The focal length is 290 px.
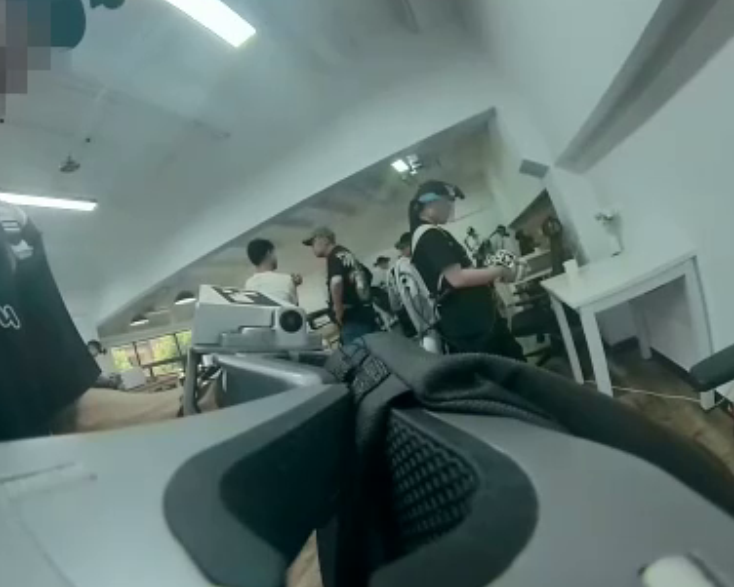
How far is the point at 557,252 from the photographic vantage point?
2159mm

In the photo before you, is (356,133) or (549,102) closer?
(549,102)

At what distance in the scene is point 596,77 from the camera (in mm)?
828

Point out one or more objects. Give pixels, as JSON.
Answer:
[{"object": "strap", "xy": [356, 519]}]

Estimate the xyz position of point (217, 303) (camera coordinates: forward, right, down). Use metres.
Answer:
(0.211, -0.113, 0.010)

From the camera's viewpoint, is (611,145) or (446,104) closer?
(611,145)

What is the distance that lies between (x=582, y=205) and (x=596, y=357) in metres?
1.28

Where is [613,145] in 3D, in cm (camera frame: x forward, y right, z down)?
(120.7, 137.0, -76.5)

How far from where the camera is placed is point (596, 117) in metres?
1.09

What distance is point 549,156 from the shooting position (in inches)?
75.05

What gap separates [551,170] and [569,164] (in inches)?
5.70

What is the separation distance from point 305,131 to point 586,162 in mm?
2512

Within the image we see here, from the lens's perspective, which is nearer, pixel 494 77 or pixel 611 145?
pixel 611 145

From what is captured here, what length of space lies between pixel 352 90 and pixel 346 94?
2.73 inches

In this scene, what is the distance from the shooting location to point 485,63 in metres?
2.03

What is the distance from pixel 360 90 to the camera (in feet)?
7.90

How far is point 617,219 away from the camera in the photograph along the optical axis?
5.034 feet

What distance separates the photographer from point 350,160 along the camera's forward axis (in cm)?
259.7
